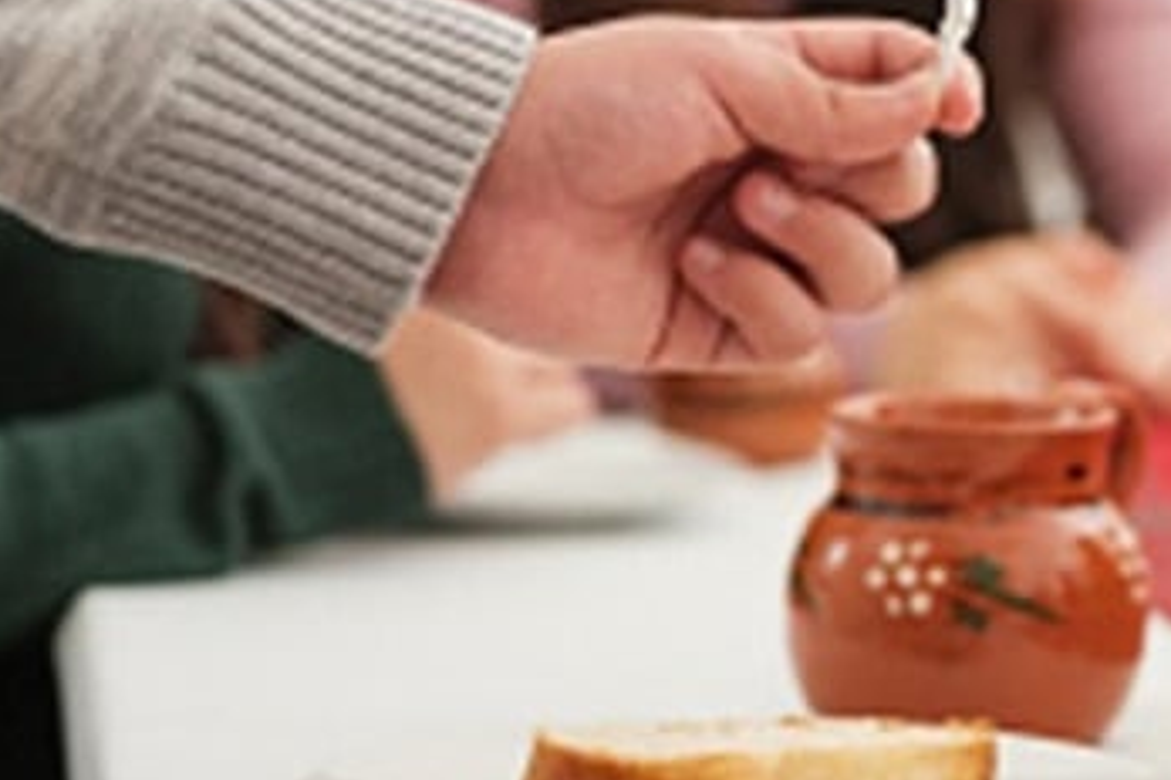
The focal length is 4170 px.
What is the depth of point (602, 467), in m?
1.860
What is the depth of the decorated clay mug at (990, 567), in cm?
127.8
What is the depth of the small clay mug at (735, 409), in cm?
202.7
